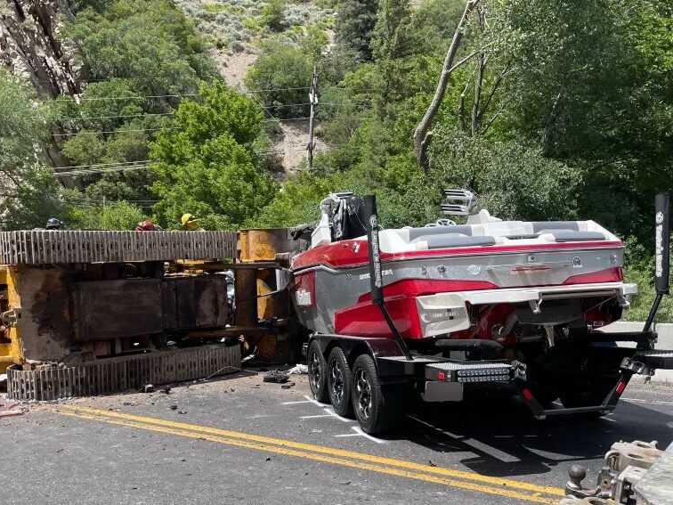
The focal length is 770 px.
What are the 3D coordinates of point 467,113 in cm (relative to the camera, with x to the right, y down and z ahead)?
(449, -476, 2670)

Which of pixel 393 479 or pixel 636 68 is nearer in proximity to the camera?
pixel 393 479

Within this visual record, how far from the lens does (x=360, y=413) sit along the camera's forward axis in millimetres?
7711

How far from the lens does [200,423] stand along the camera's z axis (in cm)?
828

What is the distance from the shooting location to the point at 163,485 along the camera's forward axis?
5987 millimetres

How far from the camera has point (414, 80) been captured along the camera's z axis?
47665mm

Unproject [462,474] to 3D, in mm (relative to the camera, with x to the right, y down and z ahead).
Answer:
(1016, 1792, 6293)

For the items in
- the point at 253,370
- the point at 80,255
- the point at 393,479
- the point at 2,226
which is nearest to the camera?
the point at 393,479

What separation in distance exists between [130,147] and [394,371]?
5377 cm

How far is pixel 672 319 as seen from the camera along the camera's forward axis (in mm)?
13720

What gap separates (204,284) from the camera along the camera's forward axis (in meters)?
11.1

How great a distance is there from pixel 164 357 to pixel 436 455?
15.8 feet

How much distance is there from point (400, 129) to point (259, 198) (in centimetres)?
779

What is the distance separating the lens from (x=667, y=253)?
716cm

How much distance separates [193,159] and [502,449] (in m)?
35.2

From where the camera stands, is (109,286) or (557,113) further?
(557,113)

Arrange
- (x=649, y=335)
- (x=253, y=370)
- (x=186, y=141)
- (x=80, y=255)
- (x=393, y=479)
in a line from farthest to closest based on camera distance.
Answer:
(x=186, y=141) → (x=253, y=370) → (x=80, y=255) → (x=649, y=335) → (x=393, y=479)

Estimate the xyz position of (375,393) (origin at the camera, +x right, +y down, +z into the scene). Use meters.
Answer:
(0.36, 1.32, 7.26)

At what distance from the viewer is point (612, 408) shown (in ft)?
23.5

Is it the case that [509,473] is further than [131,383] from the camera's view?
No

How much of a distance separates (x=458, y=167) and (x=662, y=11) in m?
8.98

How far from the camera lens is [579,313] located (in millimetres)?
7274

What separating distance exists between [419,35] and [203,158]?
86.2 feet
